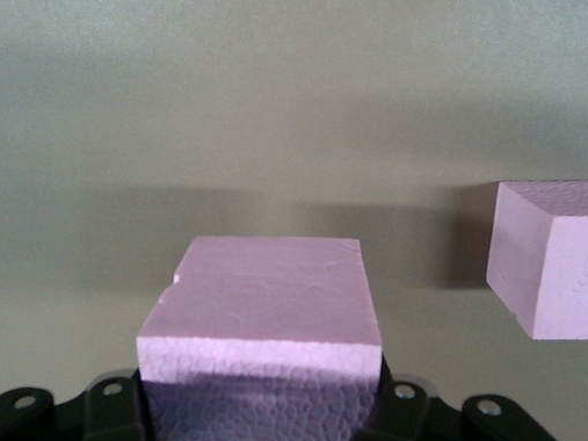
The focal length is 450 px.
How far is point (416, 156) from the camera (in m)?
0.25
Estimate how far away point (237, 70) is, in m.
0.24
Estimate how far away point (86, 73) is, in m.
0.24
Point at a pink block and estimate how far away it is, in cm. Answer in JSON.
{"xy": [578, 255], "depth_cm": 19.9}
